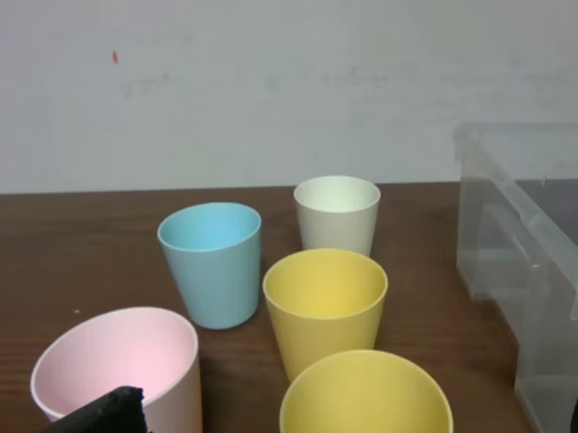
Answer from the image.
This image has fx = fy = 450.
- Is the end effector offset to the left relative to the light blue cup seen at (207, 235)? (Y/N)
= N.
- Is the yellow cup seen at (324, 284) to the right of the pink cup seen at (131, 346) or to the left of it, in the image?
= right
- Starting from the light blue cup seen at (207, 235), which way in the image do you go to reach the pink cup seen at (131, 346): up or down?
= down
- Would the fingertips undershoot the level of the light blue cup seen at (207, 235) were the gripper moved 0.11 meters forward along its axis? (Y/N)
= Y.
